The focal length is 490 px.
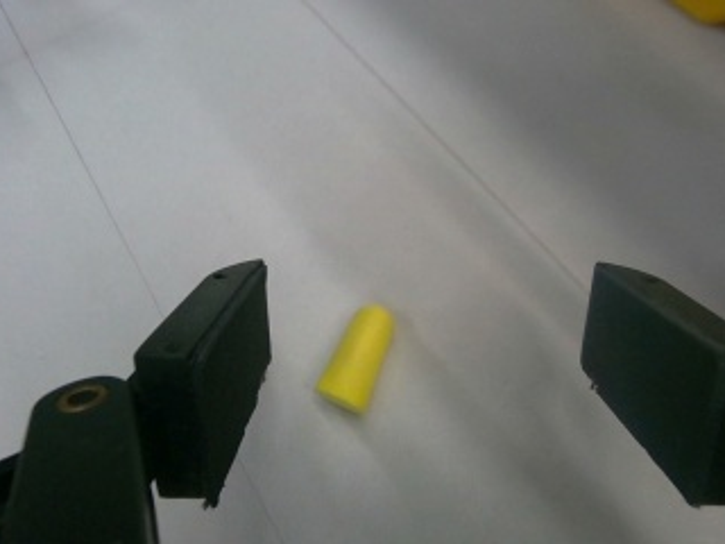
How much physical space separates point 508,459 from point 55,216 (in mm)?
144

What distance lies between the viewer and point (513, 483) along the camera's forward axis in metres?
0.107

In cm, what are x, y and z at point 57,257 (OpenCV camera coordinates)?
(-8.8, -0.4, 14.5)

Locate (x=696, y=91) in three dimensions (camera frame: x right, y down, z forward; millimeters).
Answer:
(100, -54, 143)

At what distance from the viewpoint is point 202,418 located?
0.219 feet

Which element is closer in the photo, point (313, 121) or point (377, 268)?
point (377, 268)

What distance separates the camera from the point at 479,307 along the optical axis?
0.124 meters

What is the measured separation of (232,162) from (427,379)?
8.8 cm

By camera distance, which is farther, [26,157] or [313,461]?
[26,157]

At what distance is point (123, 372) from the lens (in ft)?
0.420

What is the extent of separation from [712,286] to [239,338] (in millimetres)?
114

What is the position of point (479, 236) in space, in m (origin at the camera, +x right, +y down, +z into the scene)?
(0.032, -0.009, 0.132)

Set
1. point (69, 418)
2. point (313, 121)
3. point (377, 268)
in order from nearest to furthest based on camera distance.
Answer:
point (69, 418)
point (377, 268)
point (313, 121)

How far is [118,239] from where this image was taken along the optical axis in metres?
0.145

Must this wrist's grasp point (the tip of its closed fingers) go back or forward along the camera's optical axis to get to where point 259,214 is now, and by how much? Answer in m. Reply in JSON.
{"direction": "forward", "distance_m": 0.031}

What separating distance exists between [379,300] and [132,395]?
7.1 cm

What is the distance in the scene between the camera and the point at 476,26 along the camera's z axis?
164 mm

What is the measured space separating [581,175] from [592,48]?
50 mm

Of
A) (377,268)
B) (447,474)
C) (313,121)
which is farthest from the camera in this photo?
(313,121)

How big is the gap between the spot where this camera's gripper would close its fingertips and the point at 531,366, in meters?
0.032

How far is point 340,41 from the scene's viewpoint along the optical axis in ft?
0.551

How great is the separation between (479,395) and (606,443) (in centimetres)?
2.9

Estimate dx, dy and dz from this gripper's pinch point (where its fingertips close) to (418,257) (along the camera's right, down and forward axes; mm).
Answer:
(2, -10, 20)

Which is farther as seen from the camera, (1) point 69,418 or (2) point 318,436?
(2) point 318,436

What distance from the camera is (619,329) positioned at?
0.084 metres

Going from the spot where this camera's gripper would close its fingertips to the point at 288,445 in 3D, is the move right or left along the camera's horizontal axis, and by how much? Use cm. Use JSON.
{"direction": "left", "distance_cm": 3.0}

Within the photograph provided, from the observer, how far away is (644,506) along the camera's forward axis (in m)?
0.102
